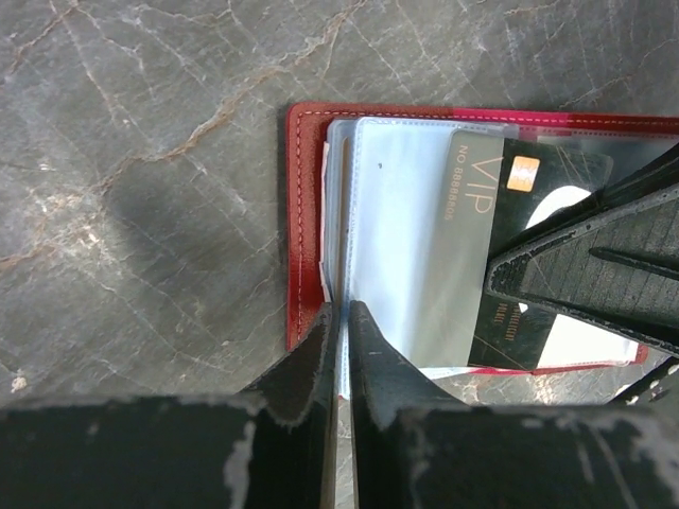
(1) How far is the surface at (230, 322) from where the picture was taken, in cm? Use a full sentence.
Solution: The surface at (230, 322) has a depth from the camera of 14.9 cm.
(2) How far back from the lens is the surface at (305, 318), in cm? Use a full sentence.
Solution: The surface at (305, 318) lies at roughly 15.7 cm from the camera.
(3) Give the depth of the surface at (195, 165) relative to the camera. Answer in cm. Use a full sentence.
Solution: The surface at (195, 165) is at a depth of 13.3 cm.
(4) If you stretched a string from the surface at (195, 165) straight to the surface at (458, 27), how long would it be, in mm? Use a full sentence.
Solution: The actual distance between the surface at (195, 165) and the surface at (458, 27) is close to 96 mm.
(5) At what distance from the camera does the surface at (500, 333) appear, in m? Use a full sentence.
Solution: The camera sees the surface at (500, 333) at a depth of 0.174 m.
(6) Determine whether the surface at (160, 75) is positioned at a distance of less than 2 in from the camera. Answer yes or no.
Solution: No.
